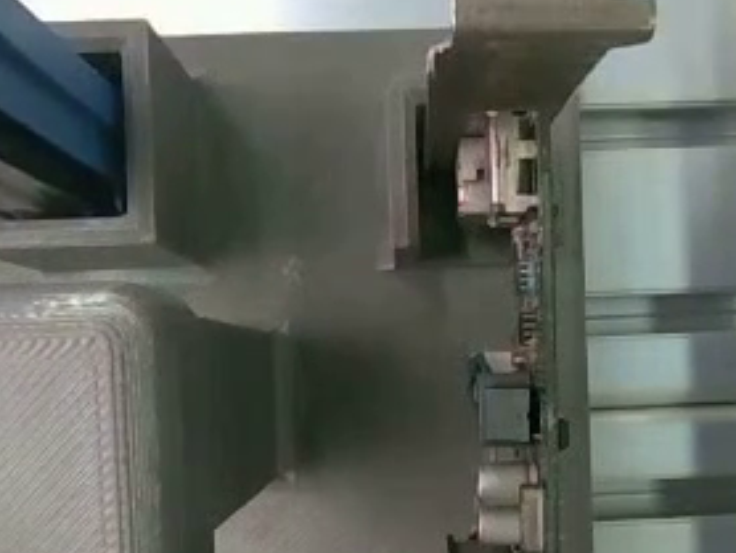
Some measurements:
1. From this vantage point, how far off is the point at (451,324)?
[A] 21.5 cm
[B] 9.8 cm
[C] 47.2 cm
A
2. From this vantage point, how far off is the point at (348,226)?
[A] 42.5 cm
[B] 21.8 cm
B
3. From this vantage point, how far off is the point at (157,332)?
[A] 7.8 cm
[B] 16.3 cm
A
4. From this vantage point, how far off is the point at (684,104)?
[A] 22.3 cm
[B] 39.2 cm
A
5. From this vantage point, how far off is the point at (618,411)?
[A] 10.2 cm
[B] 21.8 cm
B
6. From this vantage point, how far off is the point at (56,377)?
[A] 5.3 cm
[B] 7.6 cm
B
